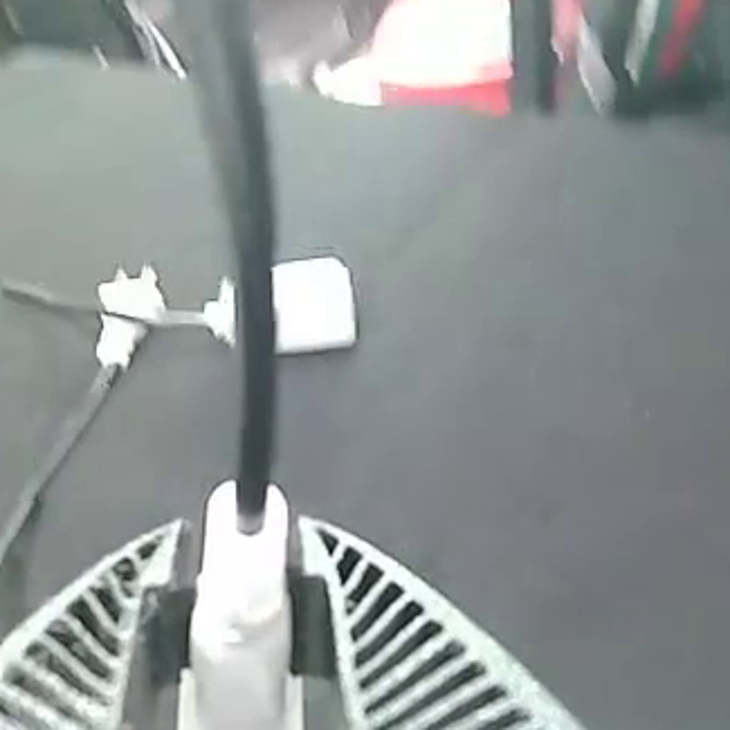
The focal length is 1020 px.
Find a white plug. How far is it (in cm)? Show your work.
Position in the image: (239, 710)
Endpoints: (189, 636), (290, 636)
Apparent size = 290 − 189 = 101 px
True size ≈ 1.2 cm
Distance = focal length × true size ÷ apparent size = 1020 × 1.2 ÷ 101 = 12.1 cm
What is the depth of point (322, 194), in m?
0.49
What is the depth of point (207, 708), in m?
0.12
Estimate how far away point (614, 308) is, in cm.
37.6
